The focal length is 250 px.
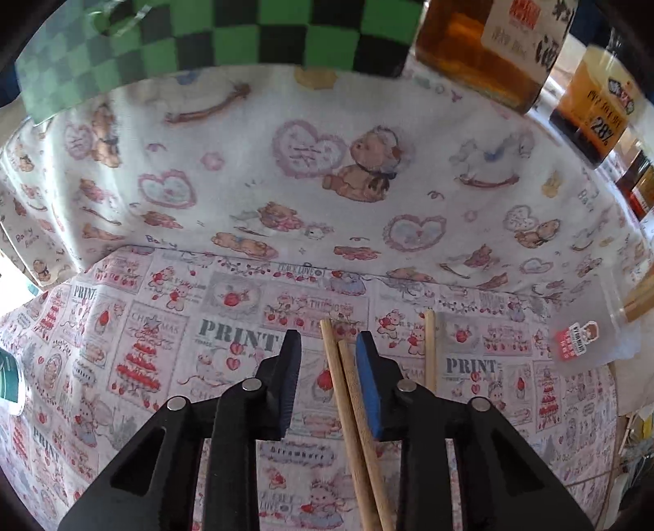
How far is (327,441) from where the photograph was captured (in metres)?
0.13

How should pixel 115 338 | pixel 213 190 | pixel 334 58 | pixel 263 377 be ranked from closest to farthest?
pixel 334 58 → pixel 263 377 → pixel 213 190 → pixel 115 338

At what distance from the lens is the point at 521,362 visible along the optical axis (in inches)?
6.65

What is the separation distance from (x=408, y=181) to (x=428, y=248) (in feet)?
0.18

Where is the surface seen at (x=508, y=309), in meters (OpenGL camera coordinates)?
(0.179, -0.036, -0.196)

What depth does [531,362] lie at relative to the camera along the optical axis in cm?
17.0

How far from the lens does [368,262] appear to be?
0.557ft

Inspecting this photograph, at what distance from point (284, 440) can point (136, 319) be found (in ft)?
0.44

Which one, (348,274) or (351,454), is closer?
(351,454)

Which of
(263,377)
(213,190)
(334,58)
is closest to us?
(334,58)

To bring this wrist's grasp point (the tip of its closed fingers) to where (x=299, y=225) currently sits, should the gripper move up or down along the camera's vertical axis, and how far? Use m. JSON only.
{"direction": "up", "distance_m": 0.060}

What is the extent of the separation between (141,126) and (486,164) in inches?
6.24

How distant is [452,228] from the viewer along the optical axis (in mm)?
129

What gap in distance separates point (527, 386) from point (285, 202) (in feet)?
0.82

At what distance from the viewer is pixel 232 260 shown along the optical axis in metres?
0.18

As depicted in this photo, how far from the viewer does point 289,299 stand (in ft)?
0.57

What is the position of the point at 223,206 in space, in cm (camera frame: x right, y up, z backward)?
(-5.2, 3.4, -11.9)

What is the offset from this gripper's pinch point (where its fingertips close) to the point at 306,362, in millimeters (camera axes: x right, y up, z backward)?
(-12, -22, -22)

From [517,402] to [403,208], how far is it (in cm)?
19.5

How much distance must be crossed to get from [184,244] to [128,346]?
8.9cm

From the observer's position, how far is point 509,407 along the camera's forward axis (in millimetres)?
146

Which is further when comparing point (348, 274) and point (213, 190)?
point (348, 274)

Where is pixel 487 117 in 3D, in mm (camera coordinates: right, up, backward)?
(67, 65, -73)

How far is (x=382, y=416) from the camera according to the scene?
2.62 inches

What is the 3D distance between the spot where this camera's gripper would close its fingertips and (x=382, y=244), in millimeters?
63

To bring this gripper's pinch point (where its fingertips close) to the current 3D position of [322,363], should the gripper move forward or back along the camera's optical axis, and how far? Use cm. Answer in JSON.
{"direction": "forward", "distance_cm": 2.3}
